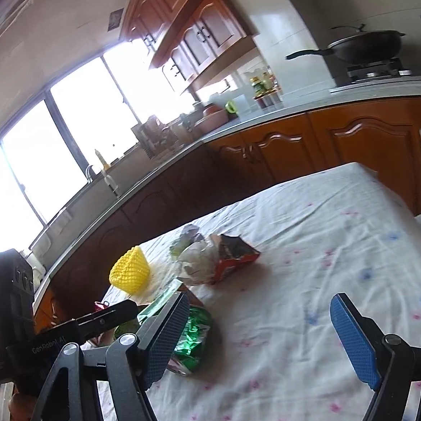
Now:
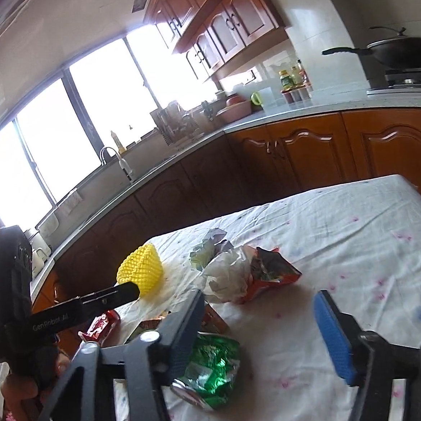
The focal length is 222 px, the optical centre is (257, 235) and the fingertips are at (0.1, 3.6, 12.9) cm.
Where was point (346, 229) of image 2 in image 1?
[301, 213]
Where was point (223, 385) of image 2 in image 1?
[196, 347]
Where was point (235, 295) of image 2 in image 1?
[206, 275]
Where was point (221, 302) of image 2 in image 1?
[196, 283]
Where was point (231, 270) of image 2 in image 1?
[202, 256]
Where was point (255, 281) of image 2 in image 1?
[222, 263]
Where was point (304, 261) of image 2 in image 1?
[265, 244]
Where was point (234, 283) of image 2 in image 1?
[205, 266]
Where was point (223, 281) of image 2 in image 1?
[196, 266]
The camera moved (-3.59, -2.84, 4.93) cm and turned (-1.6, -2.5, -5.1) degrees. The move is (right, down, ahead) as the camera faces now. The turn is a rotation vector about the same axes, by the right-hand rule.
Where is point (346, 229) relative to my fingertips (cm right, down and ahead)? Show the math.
Match in image 1: (301, 213)
Lens distortion: too large to triangulate
Estimated depth ≈ 29.4 cm
Right of the camera ≈ 12.5 cm
Down from the camera ≈ -0.9 cm
From the fingertips = (right, down, depth) - fingertips = (12.5, -0.9, 29.4) - (0.1, 3.6, 12.9) = (12.4, -4.5, 16.5) cm
If I closed now, would that point be between the fingertips? no
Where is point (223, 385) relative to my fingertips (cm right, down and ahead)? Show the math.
Match in image 1: (196, 347)
Lens distortion: too large to triangulate
Estimated depth ≈ 16.5 cm
Right of the camera ≈ -3.0 cm
Down from the camera ≈ 13.5 cm
From the fingertips = (right, down, depth) - fingertips = (-3.0, 13.5, 16.5) - (0.1, 3.6, 12.9) = (-3.1, 9.9, 3.6) cm
If I closed now, would that point be between the fingertips? no
